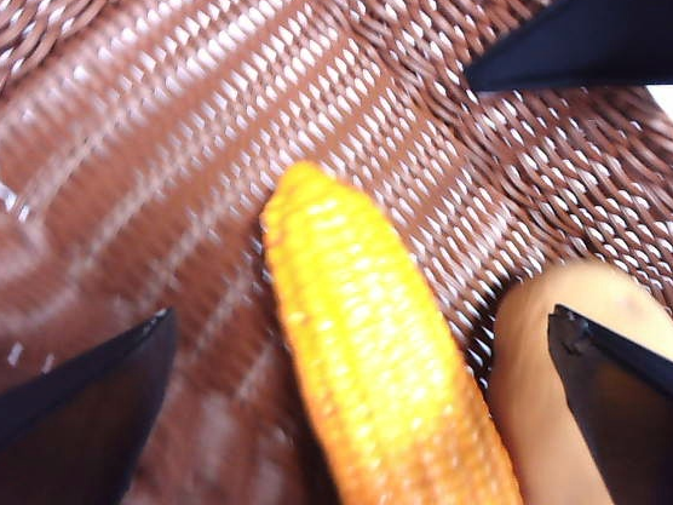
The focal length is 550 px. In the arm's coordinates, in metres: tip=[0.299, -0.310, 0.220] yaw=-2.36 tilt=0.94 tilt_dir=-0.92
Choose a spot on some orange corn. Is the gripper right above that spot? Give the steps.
Orange corn: pixel (374, 359)
Going straight down, the gripper lands at: (350, 357)
Error right in the image ≈ 0.007 m
Error up in the image ≈ 0.000 m
Image right, in the arm's axes = (cos(yaw), sin(yaw)) = (cos(-2.36), sin(-2.36)) = (-0.710, -0.704)
Image up, in the arm's axes = (-sin(yaw), cos(yaw)) = (0.704, -0.710)
Move = error right × image right + error up × image up = 0.007 × (-0.710, -0.704) + 0.000 × (0.704, -0.710) = (-0.005, -0.005) m
Target = tip + move = (0.299, -0.310) + (-0.005, -0.005) = (0.294, -0.315) m
Distance to move = √((-0.005)² + (-0.005)²) = 0.007 m
Lined up (within 0.02 m)? 0.007 < 0.02, so yes
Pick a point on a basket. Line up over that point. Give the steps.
Basket: pixel (210, 105)
Going straight down, the gripper lands at: (350, 357)
Error right in the image ≈ -0.051 m
Error up in the image ≈ 0.090 m
Image right, in the arm's axes = (cos(yaw), sin(yaw)) = (cos(-2.36), sin(-2.36)) = (-0.710, -0.704)
Image up, in the arm's axes = (-sin(yaw), cos(yaw)) = (0.704, -0.710)
Move = error right × image right + error up × image up = -0.051 × (-0.710, -0.704) + 0.090 × (0.704, -0.710) = (0.100, -0.028) m
Target = tip + move = (0.299, -0.310) + (0.100, -0.028) = (0.399, -0.338) m
Distance to move = √(0.100² + (-0.028)²) = 0.104 m
Lined up before moving (within 0.02 m)? 0.104 ≥ 0.02, so no
